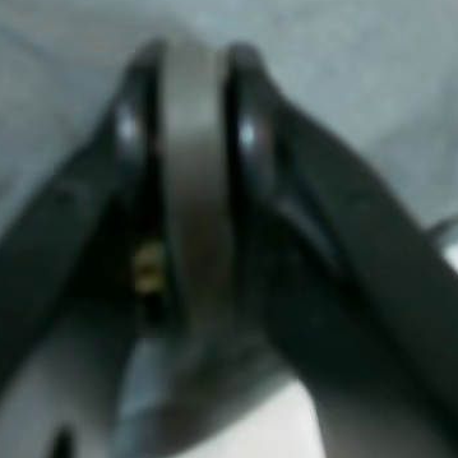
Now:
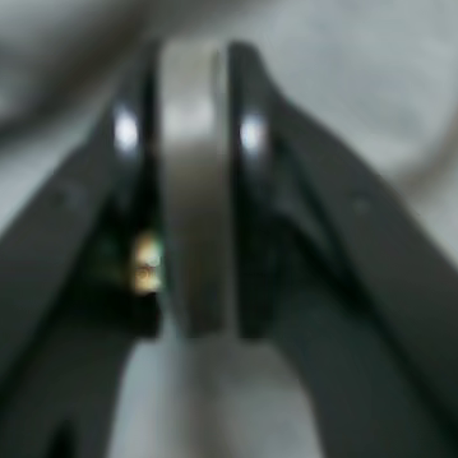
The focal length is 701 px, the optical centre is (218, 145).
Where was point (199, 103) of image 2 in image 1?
moved
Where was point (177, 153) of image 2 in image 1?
moved
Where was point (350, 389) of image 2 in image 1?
on the gripper
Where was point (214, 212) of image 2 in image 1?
moved
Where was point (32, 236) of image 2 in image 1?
on the gripper
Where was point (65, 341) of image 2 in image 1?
on the gripper
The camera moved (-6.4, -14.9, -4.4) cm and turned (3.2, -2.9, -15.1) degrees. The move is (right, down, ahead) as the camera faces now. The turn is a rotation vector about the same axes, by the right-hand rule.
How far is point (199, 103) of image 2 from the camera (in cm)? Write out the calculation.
In image 1: it moved, so can't triangulate
Depth ≈ 9.3 cm
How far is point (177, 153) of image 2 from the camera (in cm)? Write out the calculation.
In image 1: it moved, so can't triangulate
Depth ≈ 9.1 cm
